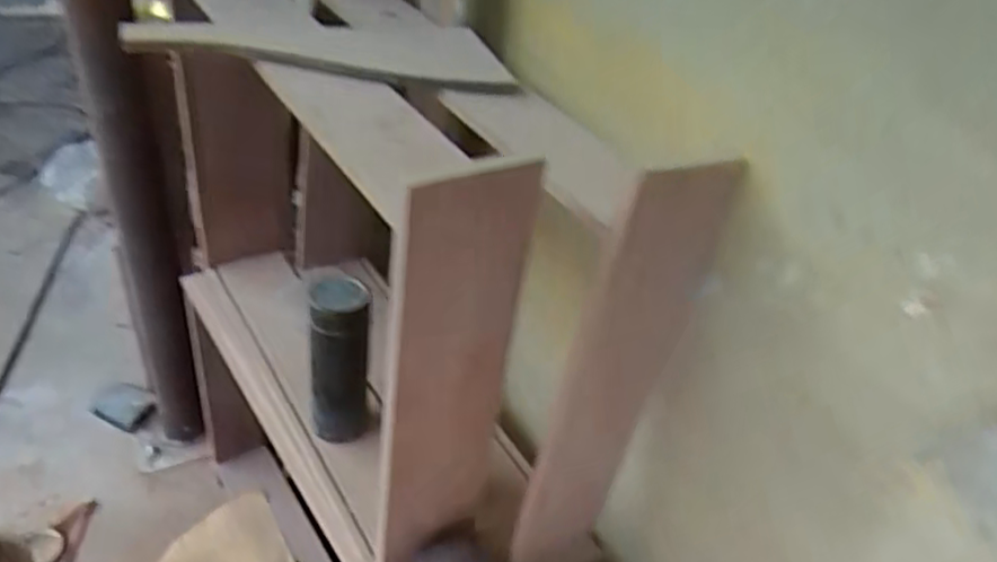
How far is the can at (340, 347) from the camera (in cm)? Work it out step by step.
Edge pixels: (340, 273), (340, 443)
Real span ≈ 20.4 cm
Span in pixels = 443 - 273 = 170 px
Focal length ≈ 750 px
Distance from the camera = focal length · real span / span in pixels = 750 · 20.4 / 170 = 90.0 cm
